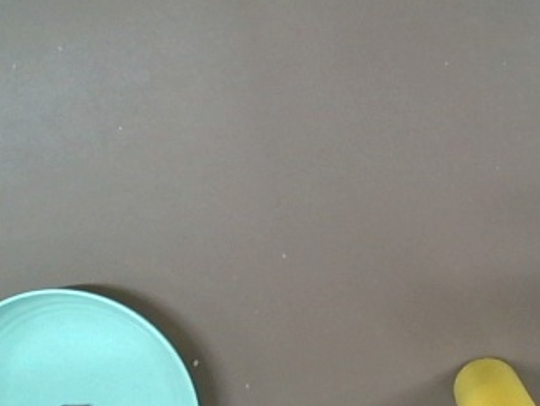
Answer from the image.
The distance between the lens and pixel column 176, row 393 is 20 inches.
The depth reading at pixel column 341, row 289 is 19 inches.
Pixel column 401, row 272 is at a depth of 19 inches.
